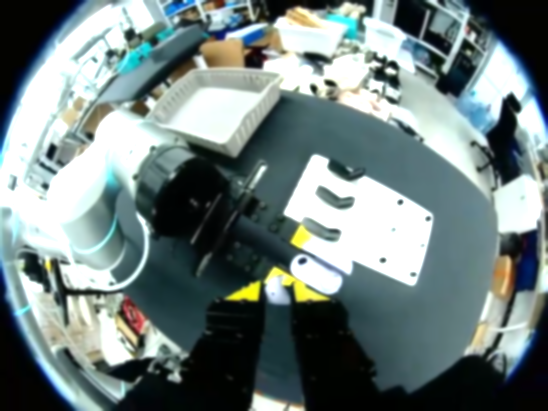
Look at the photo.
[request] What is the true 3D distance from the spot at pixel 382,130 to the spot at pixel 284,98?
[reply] approximately 26.3 cm
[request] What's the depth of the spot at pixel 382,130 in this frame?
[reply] approximately 35.3 cm
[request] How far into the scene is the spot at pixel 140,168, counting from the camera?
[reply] approximately 14.2 cm
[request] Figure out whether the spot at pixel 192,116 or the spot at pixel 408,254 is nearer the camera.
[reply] the spot at pixel 408,254
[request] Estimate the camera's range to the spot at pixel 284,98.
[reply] approximately 40.6 cm
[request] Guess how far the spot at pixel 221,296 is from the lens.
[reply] approximately 30.9 cm
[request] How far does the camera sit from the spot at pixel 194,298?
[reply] approximately 31.1 cm
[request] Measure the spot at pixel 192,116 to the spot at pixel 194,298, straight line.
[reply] approximately 48.1 cm
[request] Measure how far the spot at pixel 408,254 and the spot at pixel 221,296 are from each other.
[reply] approximately 36.9 cm
